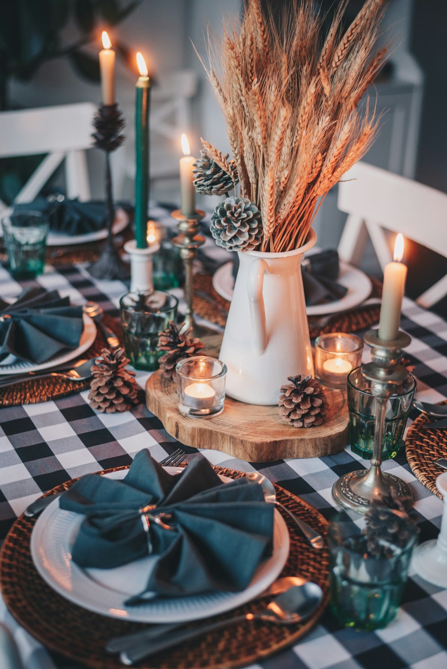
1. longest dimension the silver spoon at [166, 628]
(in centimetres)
20.3 cm
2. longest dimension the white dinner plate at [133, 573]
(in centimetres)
23.8 cm
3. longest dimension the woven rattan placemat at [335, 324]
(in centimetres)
30.3 cm
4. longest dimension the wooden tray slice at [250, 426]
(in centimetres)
25.7 cm
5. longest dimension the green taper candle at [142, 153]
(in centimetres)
29.0 cm
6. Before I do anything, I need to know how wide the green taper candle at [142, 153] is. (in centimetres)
2.0 cm
